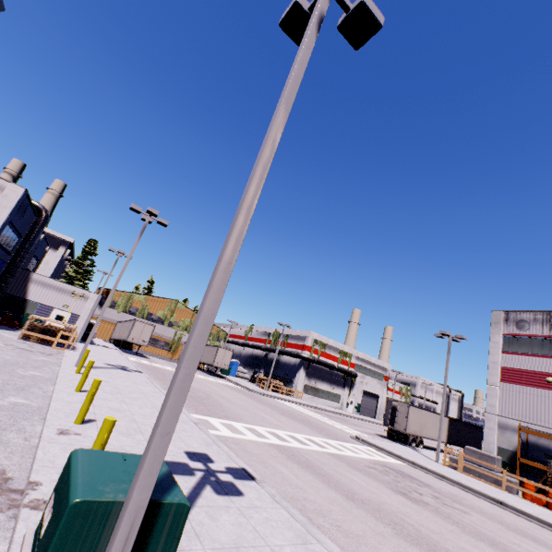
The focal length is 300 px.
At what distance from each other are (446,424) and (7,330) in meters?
42.7

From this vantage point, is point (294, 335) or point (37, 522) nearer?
point (37, 522)

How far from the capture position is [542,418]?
24.4m

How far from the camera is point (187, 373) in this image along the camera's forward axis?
3321mm

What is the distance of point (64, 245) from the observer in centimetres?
5937

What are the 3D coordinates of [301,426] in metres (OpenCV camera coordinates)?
(1.85, 10.93, 21.36)

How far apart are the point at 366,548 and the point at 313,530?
163cm

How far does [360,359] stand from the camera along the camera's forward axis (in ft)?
186

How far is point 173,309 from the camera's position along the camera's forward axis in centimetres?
5504

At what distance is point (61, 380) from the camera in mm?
12357

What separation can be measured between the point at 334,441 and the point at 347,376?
36.8 m

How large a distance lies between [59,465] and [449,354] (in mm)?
26721

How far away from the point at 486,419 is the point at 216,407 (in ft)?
82.9

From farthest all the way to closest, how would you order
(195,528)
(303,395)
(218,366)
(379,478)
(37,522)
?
(303,395) → (218,366) → (379,478) → (195,528) → (37,522)

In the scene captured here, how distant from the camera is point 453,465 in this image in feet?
69.3

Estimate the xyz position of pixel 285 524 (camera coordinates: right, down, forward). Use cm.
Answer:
(20, 514, 612)

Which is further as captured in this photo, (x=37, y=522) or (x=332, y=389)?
(x=332, y=389)

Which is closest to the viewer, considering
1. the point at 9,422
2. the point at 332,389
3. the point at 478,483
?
the point at 9,422

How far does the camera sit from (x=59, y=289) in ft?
96.2

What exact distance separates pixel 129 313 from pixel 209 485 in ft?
165

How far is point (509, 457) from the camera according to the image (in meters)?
25.2

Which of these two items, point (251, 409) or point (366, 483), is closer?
point (366, 483)

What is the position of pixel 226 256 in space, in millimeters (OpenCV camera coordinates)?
(-619, -245, 3722)
